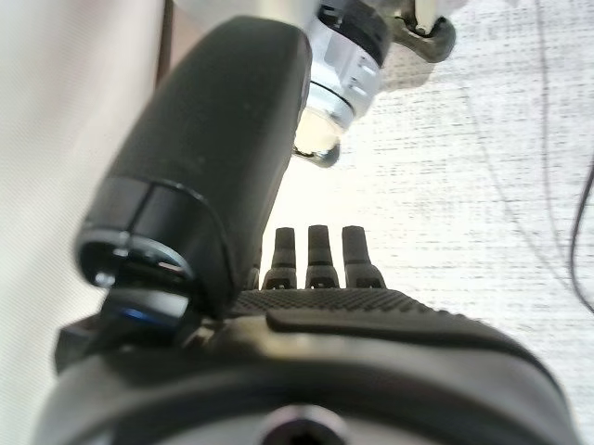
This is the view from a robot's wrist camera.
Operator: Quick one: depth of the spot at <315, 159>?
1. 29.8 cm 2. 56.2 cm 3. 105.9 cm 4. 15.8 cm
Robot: 2
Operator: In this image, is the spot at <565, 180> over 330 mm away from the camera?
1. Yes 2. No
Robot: 1
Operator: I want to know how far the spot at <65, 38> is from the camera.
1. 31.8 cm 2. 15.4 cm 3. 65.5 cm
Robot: 1
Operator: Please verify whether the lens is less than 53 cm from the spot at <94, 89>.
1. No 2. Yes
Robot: 2
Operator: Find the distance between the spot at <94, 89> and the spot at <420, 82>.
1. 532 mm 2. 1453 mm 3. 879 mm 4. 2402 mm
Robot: 1
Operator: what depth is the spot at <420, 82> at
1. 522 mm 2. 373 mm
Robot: 1
